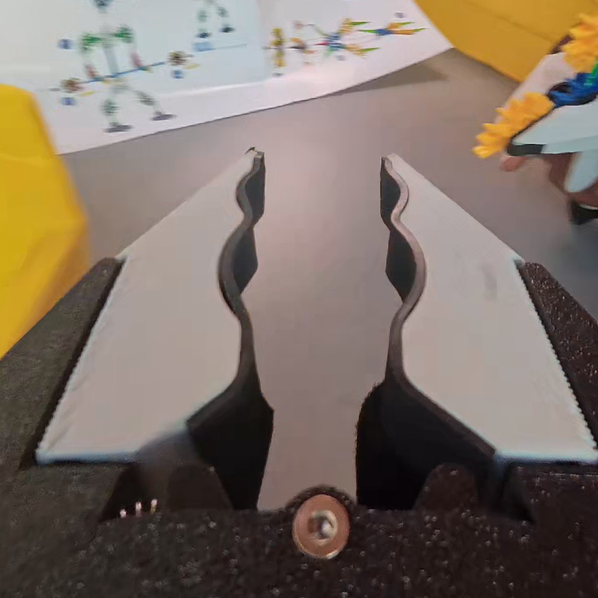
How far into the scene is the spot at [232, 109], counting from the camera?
346 mm.

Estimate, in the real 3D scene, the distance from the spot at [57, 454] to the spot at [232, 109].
320 mm.

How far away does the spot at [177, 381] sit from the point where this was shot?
76 mm.

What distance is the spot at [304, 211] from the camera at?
298 mm.

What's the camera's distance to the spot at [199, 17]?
336 mm.

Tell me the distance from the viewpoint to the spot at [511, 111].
198 mm.

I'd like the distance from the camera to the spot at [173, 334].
82 mm.

